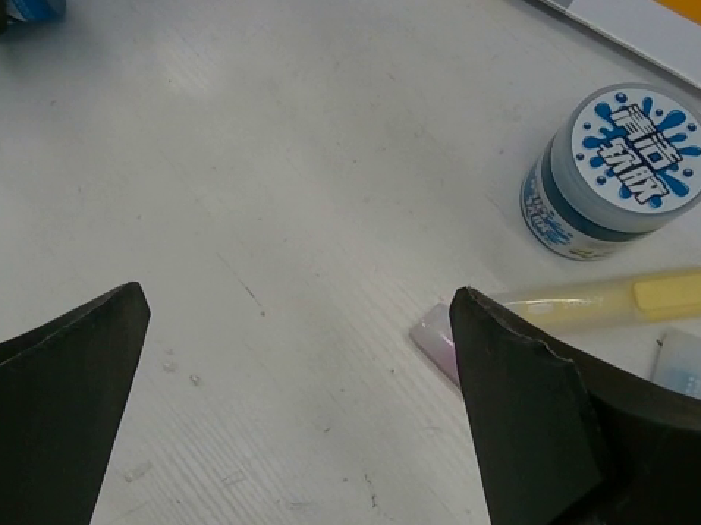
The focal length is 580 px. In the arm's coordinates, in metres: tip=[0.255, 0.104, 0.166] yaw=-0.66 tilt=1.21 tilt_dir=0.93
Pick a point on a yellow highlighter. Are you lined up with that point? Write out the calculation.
Yellow highlighter: at (688, 294)
Where the gripper would land if lowered straight down: (320, 365)
Offset right in the image ≈ 0.178 m
Offset up in the image ≈ 0.033 m
Image right, in the arm's axes = (cos(yaw), sin(yaw)) = (cos(-0.66), sin(-0.66)) = (0.790, -0.613)
Image up, in the arm's axes = (-sin(yaw), cos(yaw)) = (0.613, 0.790)
Move = offset right × image right + offset up × image up = 0.178 × (0.790, -0.613) + 0.033 × (0.613, 0.790) = (0.161, -0.083) m
New position = tip + move = (0.255, 0.104) + (0.161, -0.083) = (0.416, 0.021) m
Distance to move = √(0.161² + (-0.083)²) = 0.181 m
Lined up (within 0.02 m)? 0.181 ≥ 0.02, so no
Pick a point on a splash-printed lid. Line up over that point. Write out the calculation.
Splash-printed lid: at (635, 156)
Where the gripper would land if lowered straight down: (320, 365)
Offset right in the image ≈ 0.136 m
Offset up in the image ≈ 0.080 m
Image right, in the arm's axes = (cos(yaw), sin(yaw)) = (cos(-0.66), sin(-0.66)) = (0.790, -0.613)
Image up, in the arm's axes = (-sin(yaw), cos(yaw)) = (0.613, 0.790)
Move = offset right × image right + offset up × image up = 0.136 × (0.790, -0.613) + 0.080 × (0.613, 0.790) = (0.156, -0.020) m
New position = tip + move = (0.255, 0.104) + (0.156, -0.020) = (0.411, 0.084) m
Distance to move = √(0.156² + (-0.020)²) = 0.157 m
Already lined up (within 0.02 m)? 0.157 ≥ 0.02, so no
